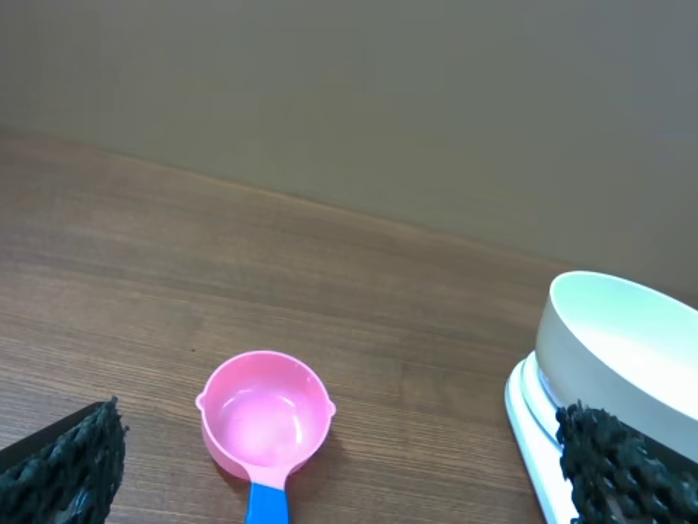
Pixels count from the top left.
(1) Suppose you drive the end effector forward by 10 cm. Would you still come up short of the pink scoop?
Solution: Yep.
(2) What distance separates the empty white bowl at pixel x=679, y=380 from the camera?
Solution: Roughly 36.2 cm.
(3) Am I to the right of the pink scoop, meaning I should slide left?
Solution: Yep.
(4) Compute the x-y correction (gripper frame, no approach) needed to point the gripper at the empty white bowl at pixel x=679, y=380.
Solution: Right: 25.4 cm / down: 16.9 cm.
